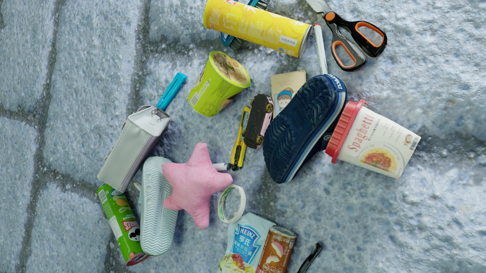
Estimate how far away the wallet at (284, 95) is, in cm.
72.9
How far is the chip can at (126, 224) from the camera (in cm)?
96.9
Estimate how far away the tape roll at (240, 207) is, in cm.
78.3
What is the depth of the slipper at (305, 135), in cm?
66.4
